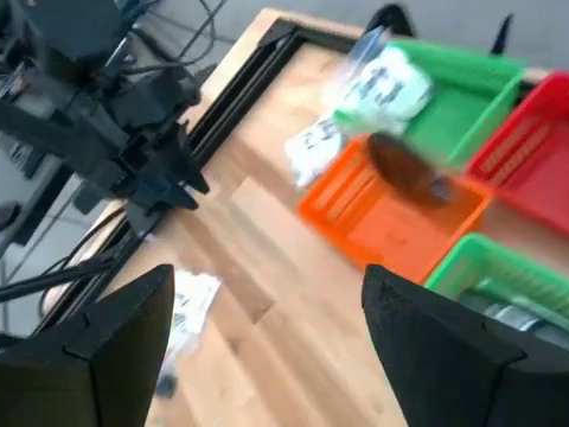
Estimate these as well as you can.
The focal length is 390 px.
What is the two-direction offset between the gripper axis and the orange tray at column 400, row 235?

right by 0.164 metres, down by 0.105 metres

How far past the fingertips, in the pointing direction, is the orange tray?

0.271 metres

